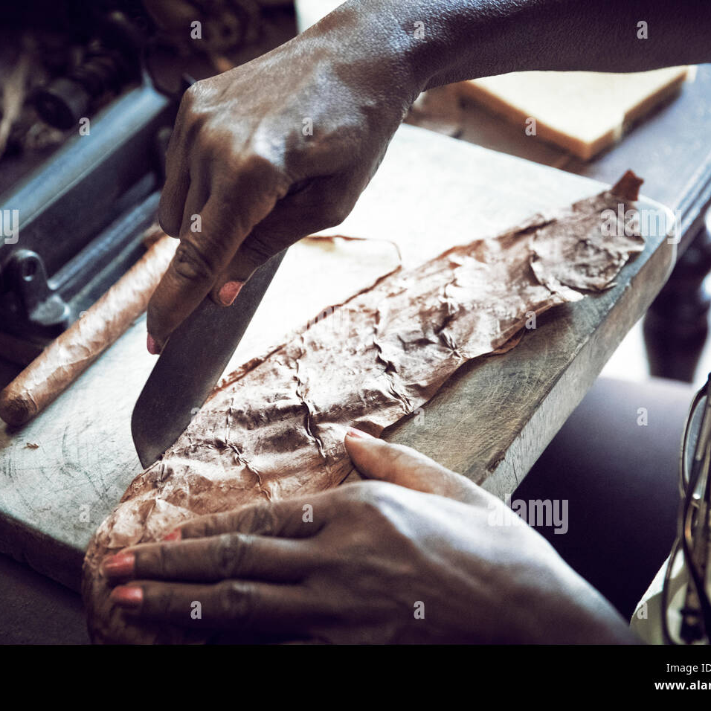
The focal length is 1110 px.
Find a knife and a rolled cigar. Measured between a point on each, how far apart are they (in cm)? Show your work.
Knife: pixel (192, 366), depth: about 47.4 cm
Rolled cigar: pixel (85, 335), depth: about 51.4 cm
Gap across the image: about 5.6 cm
Depth gap = 51.4 - 47.4 = 4.0 cm
Straight-line distance = sqrt(gap across the image^2 + depth gap^2) = sqrt(5.6^2 + 4.0^2) = 6.9 cm
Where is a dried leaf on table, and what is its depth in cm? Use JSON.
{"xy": [354, 382], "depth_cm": 49.3}
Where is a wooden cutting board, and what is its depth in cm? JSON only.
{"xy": [454, 428], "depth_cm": 48.1}
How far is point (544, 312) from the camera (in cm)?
51.8
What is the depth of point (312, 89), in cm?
44.2
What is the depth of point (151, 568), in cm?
41.0
